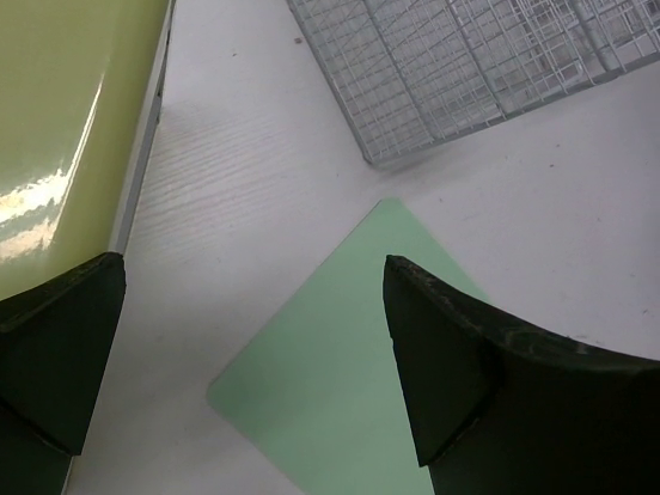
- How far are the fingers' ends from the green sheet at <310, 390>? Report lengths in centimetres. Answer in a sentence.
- The green sheet at <310, 390> sits 24.6cm from the gripper's fingertips.
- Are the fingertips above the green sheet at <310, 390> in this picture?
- Yes.
